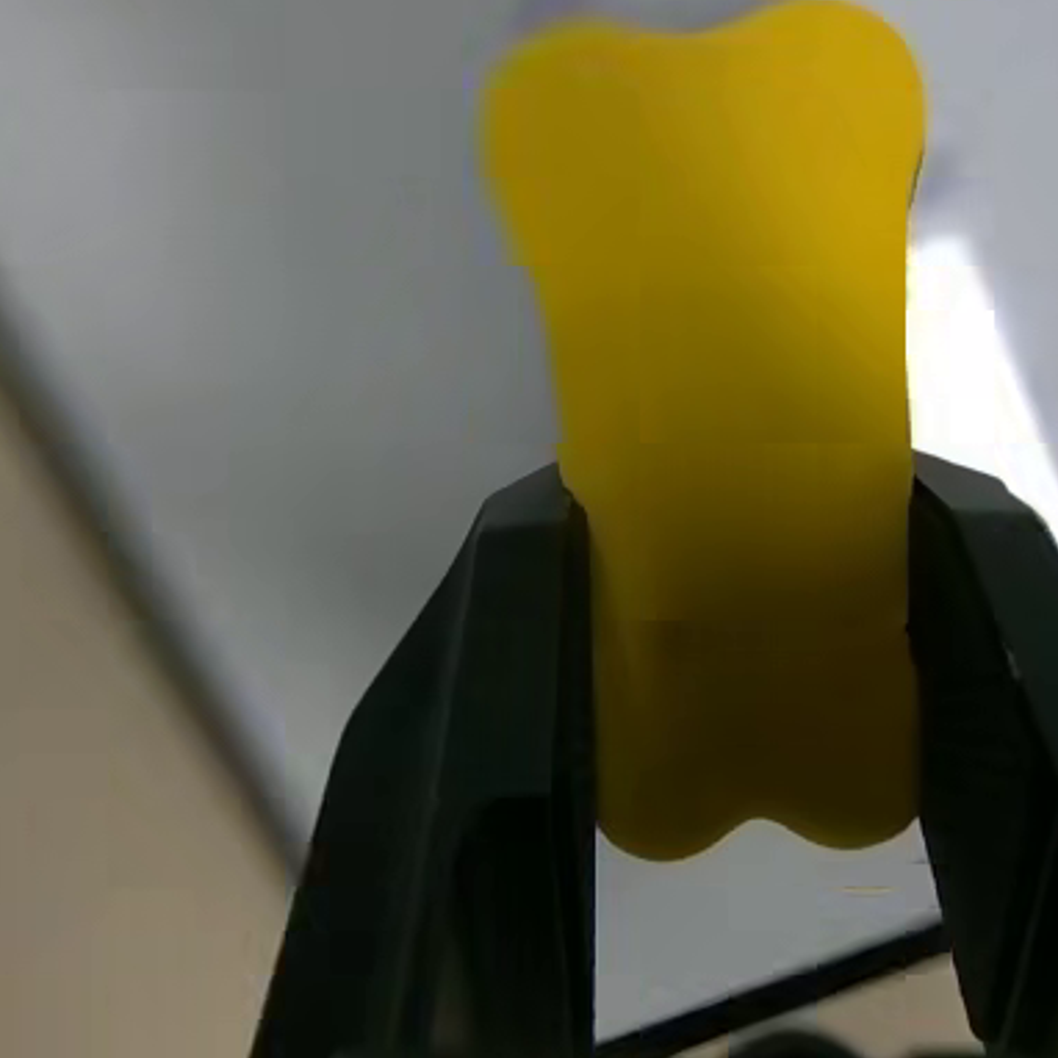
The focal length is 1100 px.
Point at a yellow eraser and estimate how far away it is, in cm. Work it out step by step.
Position in the image: (704, 189)
Endpoints: (698, 34), (746, 817)
Size in the image = √((746 − 698)² + (817 − 34)²) = 784 px
Actual size ≈ 5.8 cm
Distance = focal length × actual size ÷ size in the image = 1100 × 5.8 ÷ 784 = 8.1 cm
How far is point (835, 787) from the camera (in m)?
0.081
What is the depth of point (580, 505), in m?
0.082
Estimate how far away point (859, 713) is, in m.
0.080
